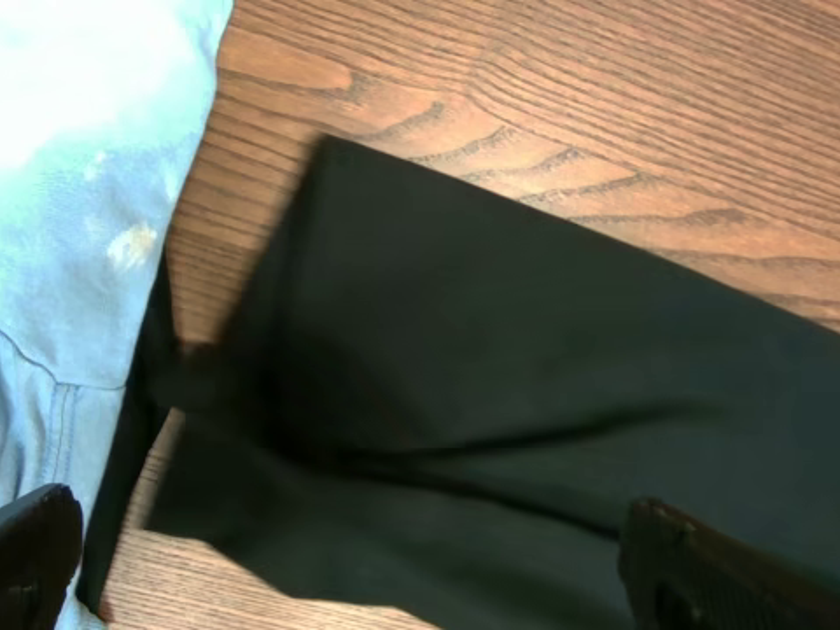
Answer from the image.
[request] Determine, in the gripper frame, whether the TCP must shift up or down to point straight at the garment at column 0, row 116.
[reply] up
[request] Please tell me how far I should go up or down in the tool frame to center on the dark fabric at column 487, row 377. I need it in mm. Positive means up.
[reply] -65
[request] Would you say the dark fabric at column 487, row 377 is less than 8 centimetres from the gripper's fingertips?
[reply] no
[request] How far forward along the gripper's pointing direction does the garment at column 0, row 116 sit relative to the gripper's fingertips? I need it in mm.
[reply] 133
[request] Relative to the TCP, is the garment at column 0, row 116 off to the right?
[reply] no
